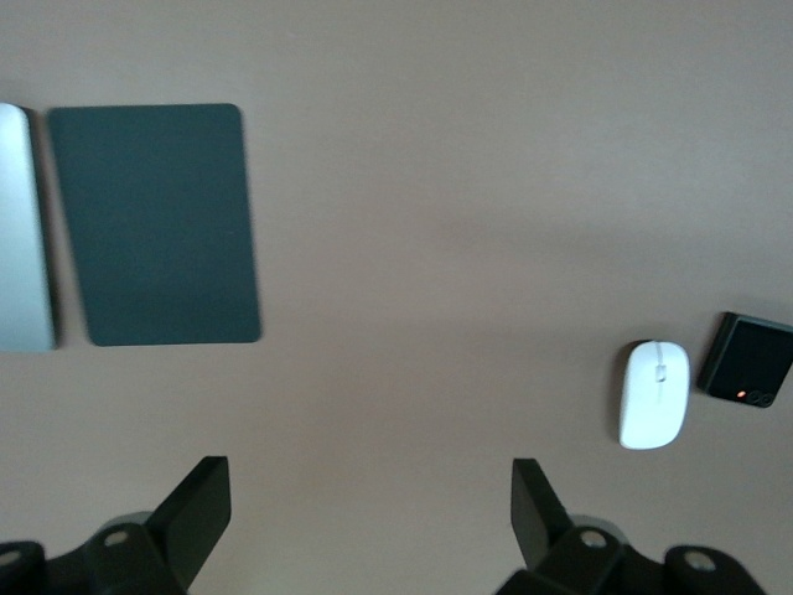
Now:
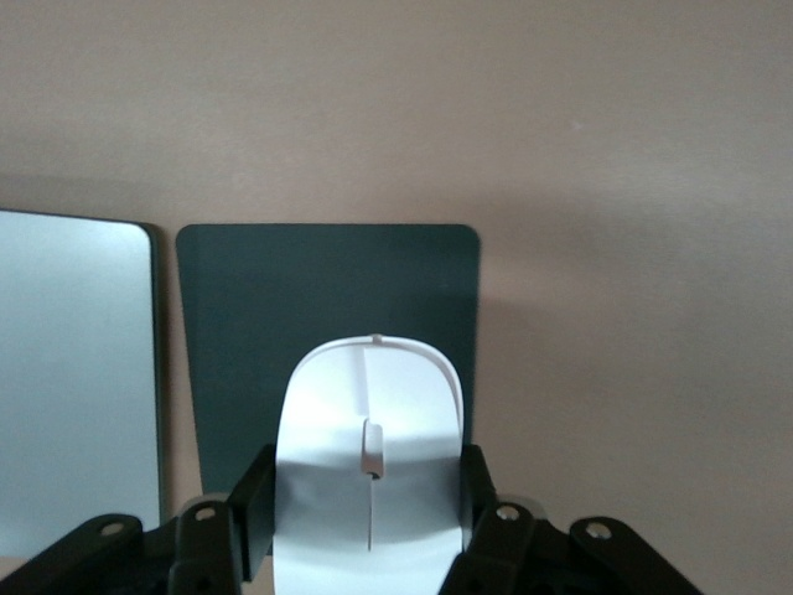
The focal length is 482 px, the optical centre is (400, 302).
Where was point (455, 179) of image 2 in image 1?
[223, 73]
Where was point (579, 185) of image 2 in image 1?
[302, 76]
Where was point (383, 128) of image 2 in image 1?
[173, 39]
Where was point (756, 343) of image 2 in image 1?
[433, 182]
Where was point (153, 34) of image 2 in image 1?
out of view
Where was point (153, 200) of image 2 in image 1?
[26, 87]
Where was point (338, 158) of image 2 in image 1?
[147, 59]
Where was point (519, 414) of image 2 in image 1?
[284, 234]
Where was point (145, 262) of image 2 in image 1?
[22, 127]
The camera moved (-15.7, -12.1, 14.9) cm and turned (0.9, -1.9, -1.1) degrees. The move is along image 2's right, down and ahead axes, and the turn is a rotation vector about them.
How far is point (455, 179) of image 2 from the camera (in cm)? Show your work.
Same point in image 1: (223, 73)
Lens distortion: small
Without the rotation = (223, 73) rotated by (-0.9, 1.9, 1.1) degrees = (246, 82)
Disparity in x = 246 - 455 = -209 px
Pixels from centre = 246 - 400 = -154 px
Depth = (focal length × move right - pixels from centre × move ahead) / disparity = (482 × (-15.7) - (-154) × 14.9) / (-209) = (-7567.4 - (-2294.6)) / (-209) = -5272.8 / (-209) = 25.2 cm
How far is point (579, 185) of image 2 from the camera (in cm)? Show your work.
Same point in image 1: (302, 76)
Lens distortion: small
Without the rotation = (302, 76) rotated by (-0.9, 1.9, 1.1) degrees = (323, 85)
Disparity in x = 323 - 579 = -256 px
Pixels from centre = 323 - 400 = -77 px
Depth = (focal length × move right - pixels from centre × move ahead) / disparity = (482 × (-15.7) - (-77) × 14.9) / (-256) = (-7567.4 - (-1147.3)) / (-256) = -6420.1 / (-256) = 25.1 cm
